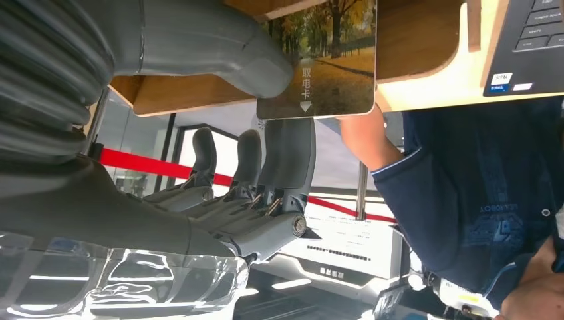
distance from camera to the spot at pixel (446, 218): 49.9 cm
